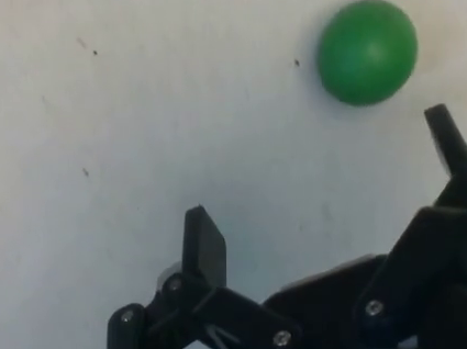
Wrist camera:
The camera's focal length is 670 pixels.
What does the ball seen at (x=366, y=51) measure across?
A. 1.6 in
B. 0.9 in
A. 1.6 in

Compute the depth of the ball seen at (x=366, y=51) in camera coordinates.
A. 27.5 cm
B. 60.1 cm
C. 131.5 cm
A. 27.5 cm

